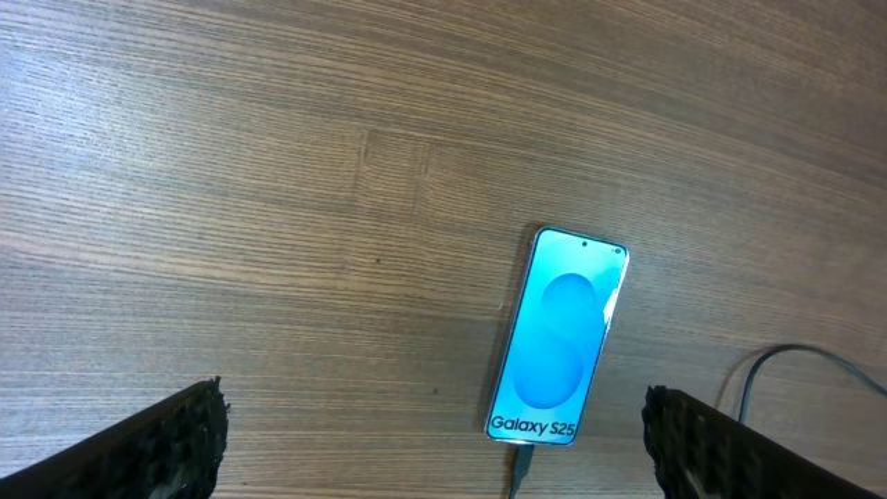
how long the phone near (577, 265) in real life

Around 5.7 inches long.

